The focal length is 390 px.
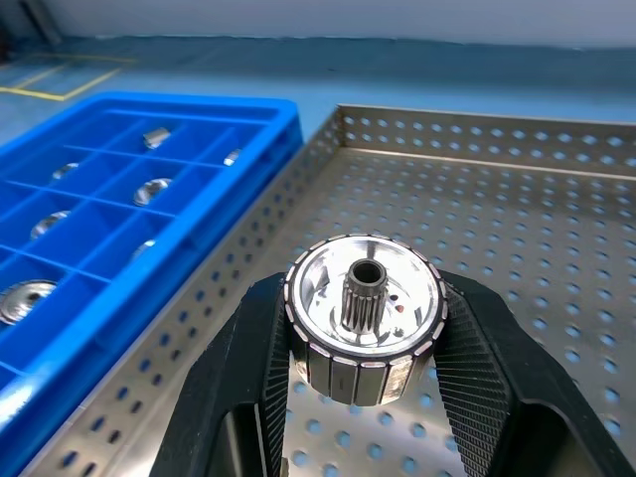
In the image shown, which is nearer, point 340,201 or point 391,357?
point 391,357

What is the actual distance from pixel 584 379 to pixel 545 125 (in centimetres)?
19.8

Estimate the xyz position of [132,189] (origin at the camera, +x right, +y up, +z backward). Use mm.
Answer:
(-152, 42, -333)

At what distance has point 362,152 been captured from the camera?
0.39m

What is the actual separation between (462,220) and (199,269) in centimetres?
19.5

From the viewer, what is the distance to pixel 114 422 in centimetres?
19.2

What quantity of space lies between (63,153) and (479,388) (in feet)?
1.43

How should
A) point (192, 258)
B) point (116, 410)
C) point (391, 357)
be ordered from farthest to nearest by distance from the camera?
point (192, 258) > point (116, 410) > point (391, 357)

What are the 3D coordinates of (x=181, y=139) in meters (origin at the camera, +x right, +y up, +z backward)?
(-0.120, 0.092, -0.361)

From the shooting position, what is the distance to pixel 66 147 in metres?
0.38

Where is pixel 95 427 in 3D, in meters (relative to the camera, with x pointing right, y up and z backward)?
(-0.101, -0.088, -0.182)

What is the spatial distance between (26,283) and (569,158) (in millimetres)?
415

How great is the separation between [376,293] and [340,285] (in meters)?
0.01

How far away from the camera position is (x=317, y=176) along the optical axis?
0.36 m

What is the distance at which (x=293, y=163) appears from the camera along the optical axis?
309 mm

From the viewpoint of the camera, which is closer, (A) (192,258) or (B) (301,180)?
(A) (192,258)

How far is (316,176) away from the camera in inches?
14.02

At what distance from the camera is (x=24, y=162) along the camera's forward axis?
1.183ft

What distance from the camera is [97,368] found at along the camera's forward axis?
0.19m

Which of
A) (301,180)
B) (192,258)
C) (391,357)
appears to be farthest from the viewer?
(301,180)

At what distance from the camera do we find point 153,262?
216mm

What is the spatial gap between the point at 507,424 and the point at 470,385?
0.01 metres
